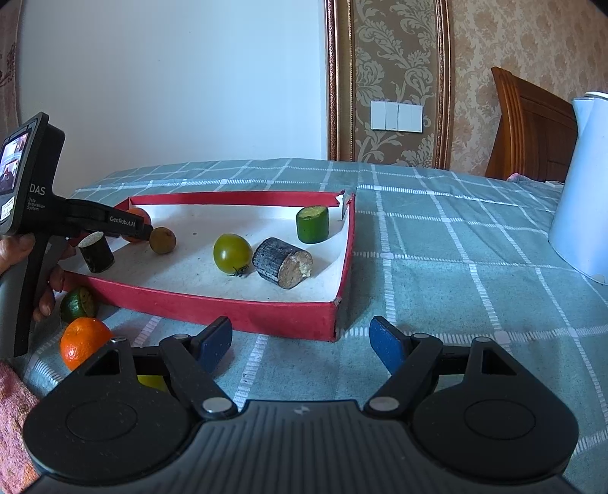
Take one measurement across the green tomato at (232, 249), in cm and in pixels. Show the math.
Real size ~ 3.6 cm
Opposite edges: (232, 233), (232, 275)
Size in pixels = 275 - 233 = 42 px
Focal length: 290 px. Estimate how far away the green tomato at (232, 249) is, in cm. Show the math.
Depth = focal length * real size / size in pixels = 290 * 3.6 / 42 = 24.9 cm
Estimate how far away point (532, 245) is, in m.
0.283
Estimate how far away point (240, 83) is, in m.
0.754
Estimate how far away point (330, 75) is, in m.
0.681
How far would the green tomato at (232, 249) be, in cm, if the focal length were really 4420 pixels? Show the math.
Depth = focal length * real size / size in pixels = 4420 * 3.6 / 42 = 378.9 cm
